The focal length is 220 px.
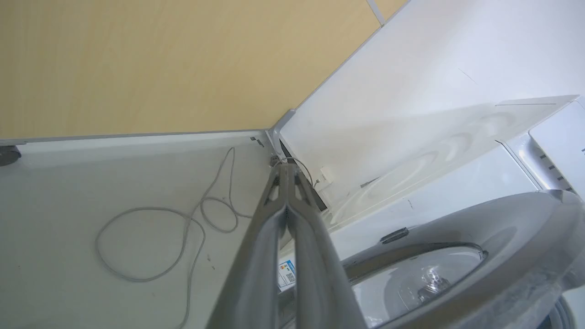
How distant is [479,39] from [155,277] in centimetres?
131.1

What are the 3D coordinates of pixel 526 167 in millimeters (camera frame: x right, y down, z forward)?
(419, 14, 372)

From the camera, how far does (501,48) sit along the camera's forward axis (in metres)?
0.753

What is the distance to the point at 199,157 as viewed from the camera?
35.93 inches

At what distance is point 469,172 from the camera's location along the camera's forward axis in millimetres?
415

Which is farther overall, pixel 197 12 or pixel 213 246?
pixel 213 246

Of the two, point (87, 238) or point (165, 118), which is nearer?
point (87, 238)

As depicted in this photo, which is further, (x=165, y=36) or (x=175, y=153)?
(x=175, y=153)

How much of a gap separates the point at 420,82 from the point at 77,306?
4.152 ft

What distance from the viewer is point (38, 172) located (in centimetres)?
53.3

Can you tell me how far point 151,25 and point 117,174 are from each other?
455 millimetres

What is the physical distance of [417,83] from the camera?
921mm

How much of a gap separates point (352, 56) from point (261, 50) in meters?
0.545

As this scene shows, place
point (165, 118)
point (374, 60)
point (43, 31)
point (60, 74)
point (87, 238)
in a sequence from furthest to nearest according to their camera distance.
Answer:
point (374, 60) → point (165, 118) → point (87, 238) → point (60, 74) → point (43, 31)

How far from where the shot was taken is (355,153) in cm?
109.9

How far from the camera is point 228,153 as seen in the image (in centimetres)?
103.7

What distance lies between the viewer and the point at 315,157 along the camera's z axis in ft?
3.962

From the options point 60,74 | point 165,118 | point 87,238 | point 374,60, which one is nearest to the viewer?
point 60,74

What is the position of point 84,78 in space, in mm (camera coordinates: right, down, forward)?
(-430, -171, 453)

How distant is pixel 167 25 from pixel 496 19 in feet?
3.467

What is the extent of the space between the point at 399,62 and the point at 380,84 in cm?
11.3

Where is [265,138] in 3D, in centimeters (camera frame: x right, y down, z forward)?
(-14.2, -12.1, 130.0)

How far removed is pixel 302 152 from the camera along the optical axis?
4.083 ft
